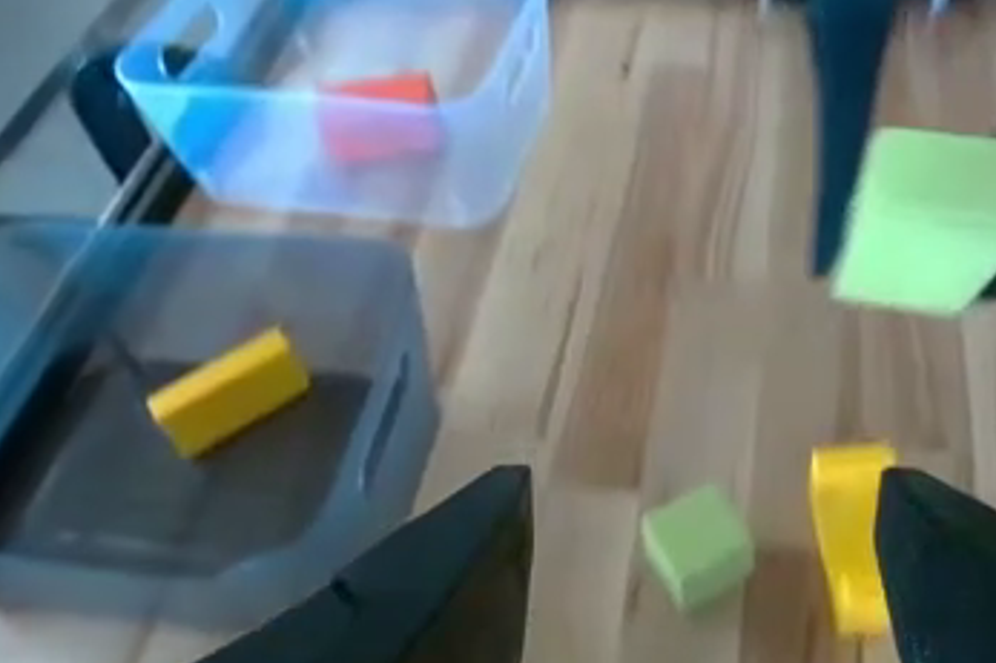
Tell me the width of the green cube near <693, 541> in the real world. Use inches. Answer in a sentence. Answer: To grasp the green cube near <693, 541>, the gripper must open about 1.5 inches.
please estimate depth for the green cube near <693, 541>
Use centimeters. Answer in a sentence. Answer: Looking through the camera, the green cube near <693, 541> is about 33.2 centimeters away.
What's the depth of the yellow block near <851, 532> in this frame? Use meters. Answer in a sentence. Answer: The depth of the yellow block near <851, 532> is 0.348 meters.
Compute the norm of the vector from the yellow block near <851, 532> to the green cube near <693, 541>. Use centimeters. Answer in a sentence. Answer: Measured in 3D, the distance from the yellow block near <851, 532> to the green cube near <693, 541> is 6.2 centimeters.
